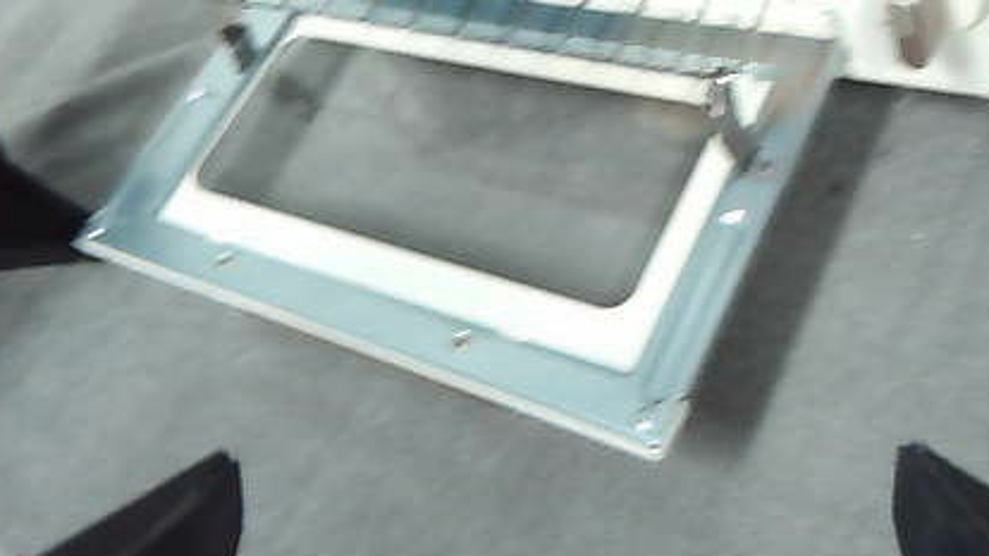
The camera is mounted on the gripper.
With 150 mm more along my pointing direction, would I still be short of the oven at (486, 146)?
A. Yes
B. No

A.

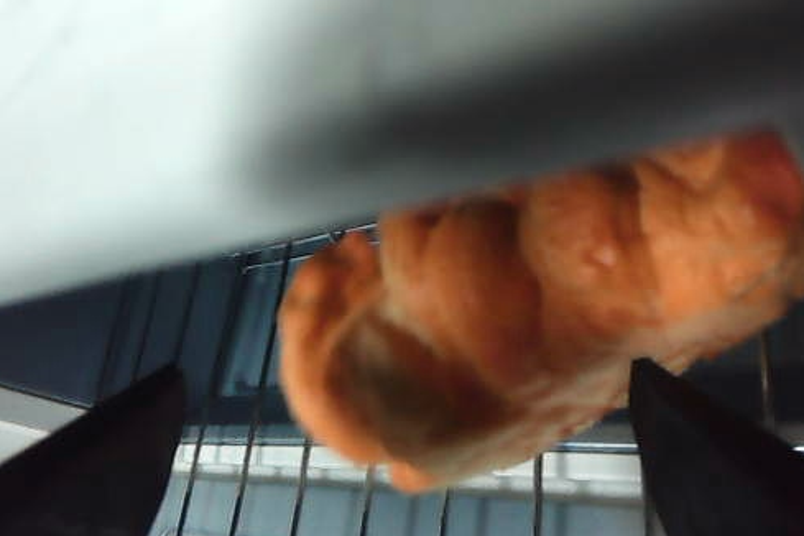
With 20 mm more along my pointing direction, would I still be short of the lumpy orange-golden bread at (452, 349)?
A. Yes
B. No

B.

